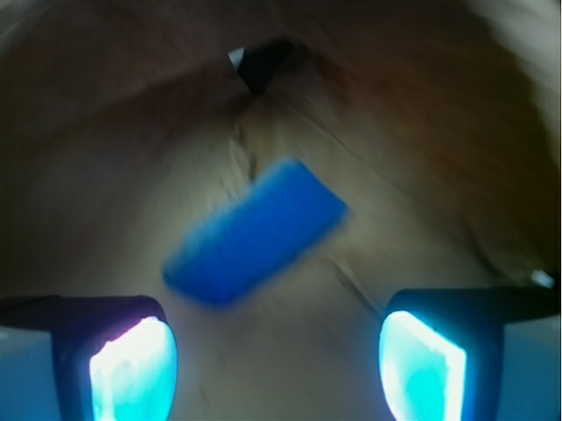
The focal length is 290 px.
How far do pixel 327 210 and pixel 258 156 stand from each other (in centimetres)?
4.3

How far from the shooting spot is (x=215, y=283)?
0.109 m

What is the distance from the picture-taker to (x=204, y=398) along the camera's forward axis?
0.122m

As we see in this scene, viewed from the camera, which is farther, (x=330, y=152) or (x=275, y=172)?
(x=330, y=152)

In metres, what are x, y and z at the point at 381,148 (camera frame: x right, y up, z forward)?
(0.054, 0.031, 0.136)

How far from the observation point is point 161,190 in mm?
132

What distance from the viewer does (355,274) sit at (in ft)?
0.438

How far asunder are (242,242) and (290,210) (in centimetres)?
2.1

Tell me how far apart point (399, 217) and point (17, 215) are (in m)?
0.162

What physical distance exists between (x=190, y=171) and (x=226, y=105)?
3.5 cm

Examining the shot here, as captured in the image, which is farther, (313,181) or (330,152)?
(330,152)

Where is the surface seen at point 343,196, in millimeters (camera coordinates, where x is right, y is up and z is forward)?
(37, 9, 138)

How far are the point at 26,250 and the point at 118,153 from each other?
0.175 ft

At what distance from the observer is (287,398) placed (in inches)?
4.90

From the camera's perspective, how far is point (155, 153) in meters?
0.130

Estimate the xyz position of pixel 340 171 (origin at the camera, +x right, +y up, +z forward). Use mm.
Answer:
(35, 21, 138)

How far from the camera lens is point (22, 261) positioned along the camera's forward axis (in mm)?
108

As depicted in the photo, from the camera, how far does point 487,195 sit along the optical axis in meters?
0.118

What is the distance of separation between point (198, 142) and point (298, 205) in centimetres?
5.9

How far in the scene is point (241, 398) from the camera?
0.405ft
